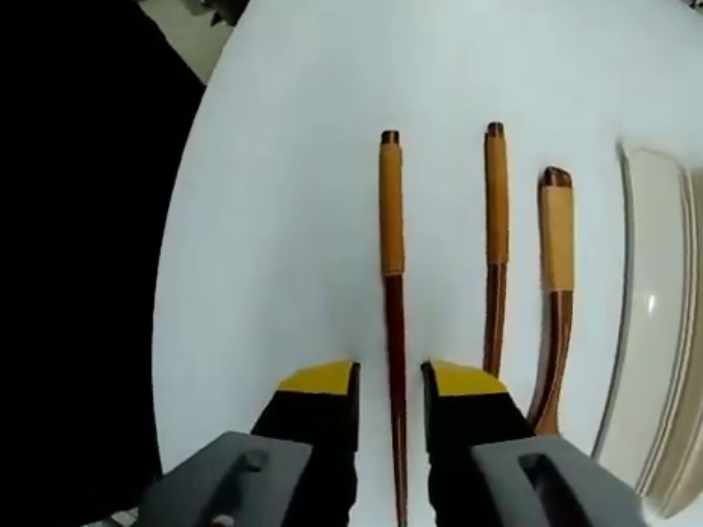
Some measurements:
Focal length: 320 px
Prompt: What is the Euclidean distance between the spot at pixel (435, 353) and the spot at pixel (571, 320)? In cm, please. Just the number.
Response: 6.4

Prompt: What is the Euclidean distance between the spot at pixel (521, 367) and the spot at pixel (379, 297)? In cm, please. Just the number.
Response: 7.0

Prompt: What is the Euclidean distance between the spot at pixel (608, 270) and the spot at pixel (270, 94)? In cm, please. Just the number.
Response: 18.9

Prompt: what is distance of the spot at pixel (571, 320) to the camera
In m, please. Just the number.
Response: 0.117

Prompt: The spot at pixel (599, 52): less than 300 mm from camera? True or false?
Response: True

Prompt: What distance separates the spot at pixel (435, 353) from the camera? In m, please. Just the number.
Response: 0.126

